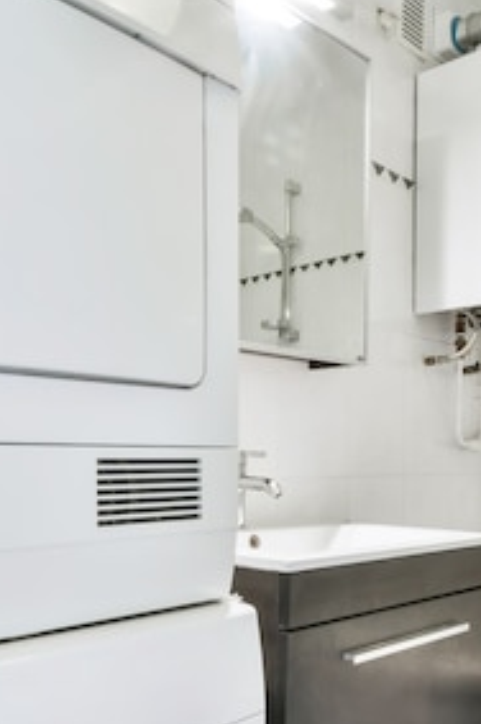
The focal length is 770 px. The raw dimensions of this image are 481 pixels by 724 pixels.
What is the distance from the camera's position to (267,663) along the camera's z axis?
108 centimetres

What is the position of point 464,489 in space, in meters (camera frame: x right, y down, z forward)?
(0.72, 0.41, 2.37)

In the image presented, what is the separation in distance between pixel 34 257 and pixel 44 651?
0.41 metres

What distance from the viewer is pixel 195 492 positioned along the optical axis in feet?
3.18

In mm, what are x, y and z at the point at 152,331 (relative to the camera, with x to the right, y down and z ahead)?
(-103, -30, 953)

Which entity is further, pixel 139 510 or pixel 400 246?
pixel 400 246

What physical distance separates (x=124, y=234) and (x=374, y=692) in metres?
0.81

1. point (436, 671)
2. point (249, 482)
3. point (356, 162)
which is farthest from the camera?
point (356, 162)

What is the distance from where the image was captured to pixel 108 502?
2.87 feet

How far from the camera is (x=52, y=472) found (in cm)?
83

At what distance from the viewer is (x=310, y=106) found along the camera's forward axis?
78.9 inches

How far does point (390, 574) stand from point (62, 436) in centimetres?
66

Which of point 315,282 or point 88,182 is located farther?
point 315,282

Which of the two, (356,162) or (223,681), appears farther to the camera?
(356,162)

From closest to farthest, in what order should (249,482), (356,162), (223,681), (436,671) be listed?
(223,681) → (436,671) → (249,482) → (356,162)

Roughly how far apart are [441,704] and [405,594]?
25 cm

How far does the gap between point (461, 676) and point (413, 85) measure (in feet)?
5.57

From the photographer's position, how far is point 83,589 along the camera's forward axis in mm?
844

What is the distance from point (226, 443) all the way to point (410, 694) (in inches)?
24.2

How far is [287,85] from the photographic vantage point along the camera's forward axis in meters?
1.97

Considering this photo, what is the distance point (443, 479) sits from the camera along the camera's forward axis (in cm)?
229

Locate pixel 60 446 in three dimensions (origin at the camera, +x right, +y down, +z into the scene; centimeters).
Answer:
(-19, 10, 84)

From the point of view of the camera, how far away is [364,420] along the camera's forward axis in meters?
2.07
